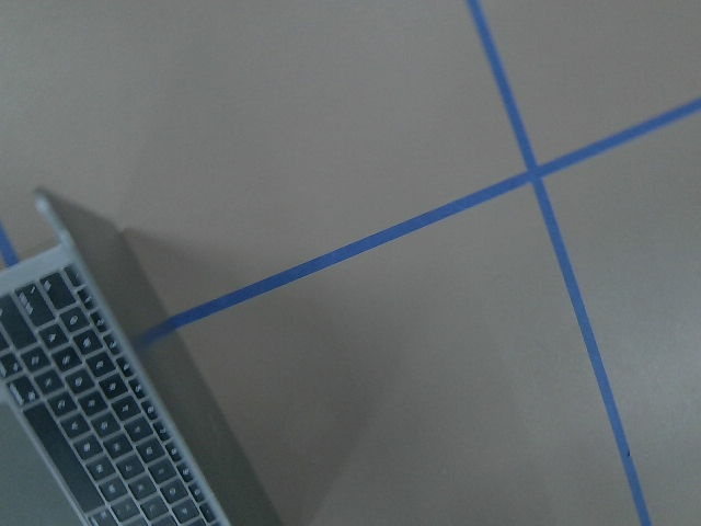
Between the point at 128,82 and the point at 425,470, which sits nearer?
the point at 128,82

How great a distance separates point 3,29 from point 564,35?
0.427 m

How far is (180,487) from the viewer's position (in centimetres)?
38.1

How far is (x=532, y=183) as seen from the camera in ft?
1.395

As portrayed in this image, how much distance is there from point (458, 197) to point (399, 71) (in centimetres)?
11.1

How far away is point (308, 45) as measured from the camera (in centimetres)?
38.9

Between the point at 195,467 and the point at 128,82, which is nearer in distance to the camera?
the point at 195,467

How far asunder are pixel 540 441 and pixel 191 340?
1.023 ft

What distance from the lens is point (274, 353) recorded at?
1.333 ft

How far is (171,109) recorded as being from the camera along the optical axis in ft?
1.241

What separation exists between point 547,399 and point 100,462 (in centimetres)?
36.3

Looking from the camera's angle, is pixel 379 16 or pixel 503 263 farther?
pixel 503 263

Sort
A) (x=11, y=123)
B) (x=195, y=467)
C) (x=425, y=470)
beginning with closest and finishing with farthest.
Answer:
1. (x=195, y=467)
2. (x=11, y=123)
3. (x=425, y=470)

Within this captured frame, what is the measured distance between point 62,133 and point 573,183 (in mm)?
403

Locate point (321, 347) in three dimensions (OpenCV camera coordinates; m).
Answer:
(-0.023, 0.067, 0.412)

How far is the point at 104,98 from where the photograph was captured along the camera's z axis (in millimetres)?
371

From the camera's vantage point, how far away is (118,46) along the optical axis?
14.53 inches

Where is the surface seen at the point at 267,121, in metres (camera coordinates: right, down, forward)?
(-0.063, -0.110, 0.389)

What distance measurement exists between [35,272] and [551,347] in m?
0.410

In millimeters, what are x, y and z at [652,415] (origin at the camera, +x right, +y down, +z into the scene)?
(276, 138, 463)

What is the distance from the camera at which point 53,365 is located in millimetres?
357

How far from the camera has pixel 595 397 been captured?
1.485ft

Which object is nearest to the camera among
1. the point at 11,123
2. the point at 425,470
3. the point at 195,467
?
the point at 195,467
